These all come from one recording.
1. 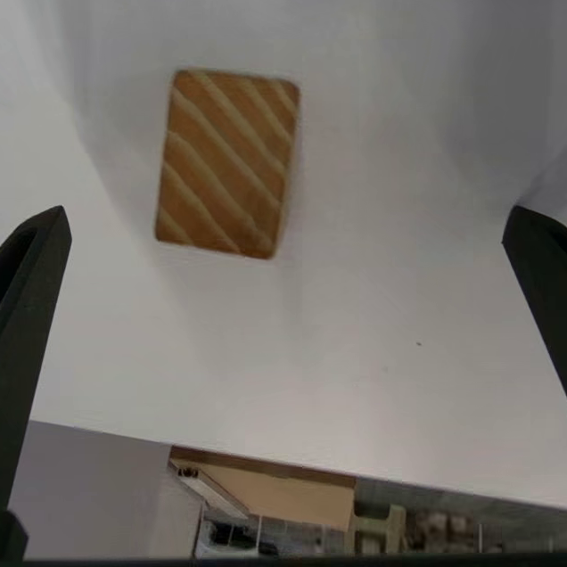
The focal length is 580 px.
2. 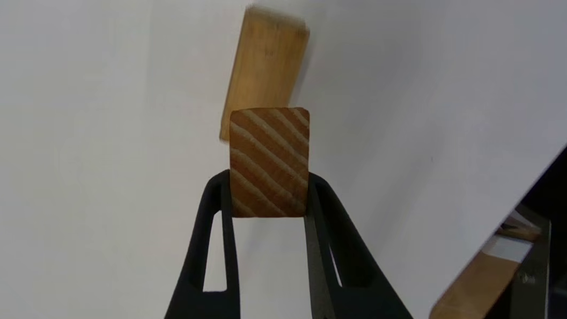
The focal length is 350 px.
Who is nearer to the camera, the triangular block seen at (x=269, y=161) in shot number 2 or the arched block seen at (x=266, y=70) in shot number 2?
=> Looks like the triangular block.
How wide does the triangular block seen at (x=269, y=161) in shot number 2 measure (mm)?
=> 24 mm wide.
